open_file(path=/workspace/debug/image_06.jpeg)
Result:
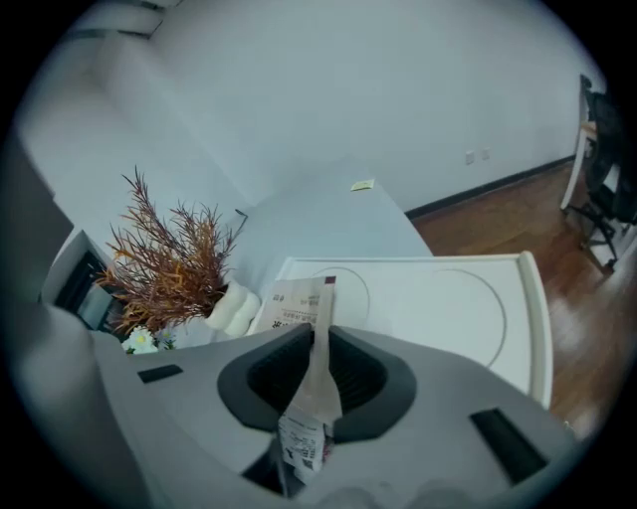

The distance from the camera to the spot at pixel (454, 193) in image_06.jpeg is 909mm.
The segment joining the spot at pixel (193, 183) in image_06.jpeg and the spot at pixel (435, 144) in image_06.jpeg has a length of 1531mm.
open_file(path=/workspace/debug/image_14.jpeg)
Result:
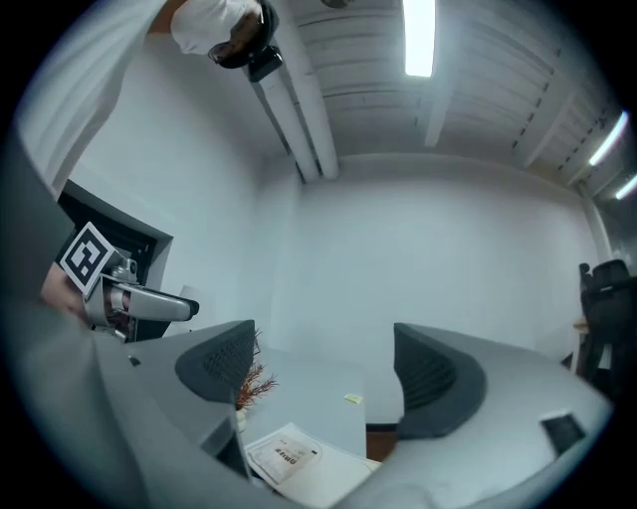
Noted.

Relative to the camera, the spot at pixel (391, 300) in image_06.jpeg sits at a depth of 111mm.
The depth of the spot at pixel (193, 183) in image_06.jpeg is 713mm.
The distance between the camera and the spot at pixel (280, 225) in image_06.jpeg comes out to 481mm.
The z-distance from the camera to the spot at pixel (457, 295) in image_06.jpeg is 87mm.
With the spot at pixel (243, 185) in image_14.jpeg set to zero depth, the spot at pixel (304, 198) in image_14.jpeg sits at 302mm.
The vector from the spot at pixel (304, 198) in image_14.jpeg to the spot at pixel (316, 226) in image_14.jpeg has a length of 390mm.
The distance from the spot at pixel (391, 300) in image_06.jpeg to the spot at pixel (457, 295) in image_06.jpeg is 52mm.
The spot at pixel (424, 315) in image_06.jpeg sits 92mm from the camera.
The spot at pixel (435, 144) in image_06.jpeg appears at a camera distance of 689mm.
